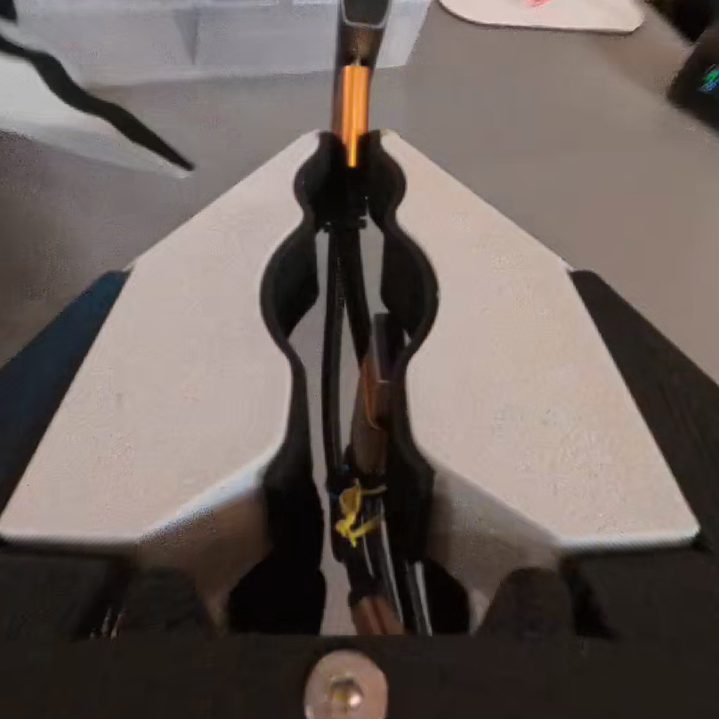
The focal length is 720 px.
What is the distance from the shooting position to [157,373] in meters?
0.083

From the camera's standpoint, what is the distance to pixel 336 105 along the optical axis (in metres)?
0.133

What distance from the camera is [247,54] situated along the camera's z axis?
374mm

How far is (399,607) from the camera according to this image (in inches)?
6.16

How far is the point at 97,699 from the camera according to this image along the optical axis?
57 millimetres

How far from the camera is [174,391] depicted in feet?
0.266

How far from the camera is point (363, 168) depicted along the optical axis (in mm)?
129

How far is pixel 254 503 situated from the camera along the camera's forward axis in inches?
2.92

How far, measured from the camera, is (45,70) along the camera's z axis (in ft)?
0.572
